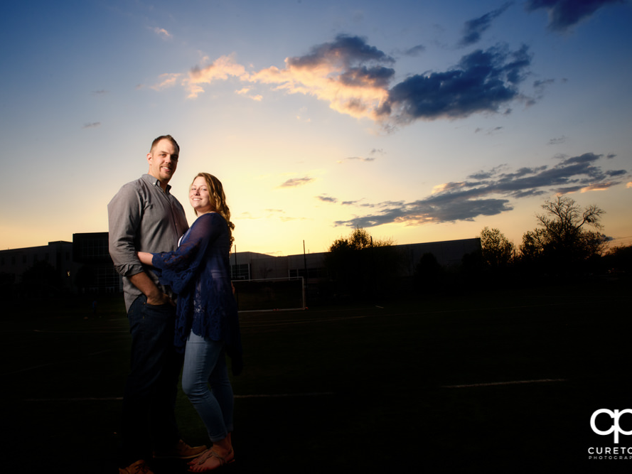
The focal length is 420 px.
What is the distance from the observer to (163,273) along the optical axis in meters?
2.54

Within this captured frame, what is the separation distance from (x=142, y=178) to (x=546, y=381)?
445 centimetres

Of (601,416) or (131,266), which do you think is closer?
(131,266)

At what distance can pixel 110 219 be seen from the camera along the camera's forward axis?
8.48 ft

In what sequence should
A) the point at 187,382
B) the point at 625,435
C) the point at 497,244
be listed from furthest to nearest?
the point at 497,244 > the point at 625,435 > the point at 187,382

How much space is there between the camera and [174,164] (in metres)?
2.91

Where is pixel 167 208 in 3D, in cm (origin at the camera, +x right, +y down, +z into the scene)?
(-100, -19, 280)

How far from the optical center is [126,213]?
2.58 m

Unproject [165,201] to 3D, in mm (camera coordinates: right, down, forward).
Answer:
(-1010, -239, 2809)

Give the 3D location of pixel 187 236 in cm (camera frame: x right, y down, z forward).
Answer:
(-78, 0, 255)

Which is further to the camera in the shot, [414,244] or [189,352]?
[414,244]

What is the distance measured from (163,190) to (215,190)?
42 cm

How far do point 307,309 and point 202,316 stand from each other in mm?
27969

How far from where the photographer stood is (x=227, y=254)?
2700mm

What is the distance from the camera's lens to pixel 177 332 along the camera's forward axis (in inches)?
100

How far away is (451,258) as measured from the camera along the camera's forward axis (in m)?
69.5

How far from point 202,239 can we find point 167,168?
675 mm

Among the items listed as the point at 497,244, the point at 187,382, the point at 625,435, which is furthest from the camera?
the point at 497,244

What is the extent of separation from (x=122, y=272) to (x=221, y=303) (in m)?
0.61

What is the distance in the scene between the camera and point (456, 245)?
69489 millimetres

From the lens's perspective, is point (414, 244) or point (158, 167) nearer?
point (158, 167)

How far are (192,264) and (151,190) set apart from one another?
64cm

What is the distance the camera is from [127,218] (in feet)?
8.46
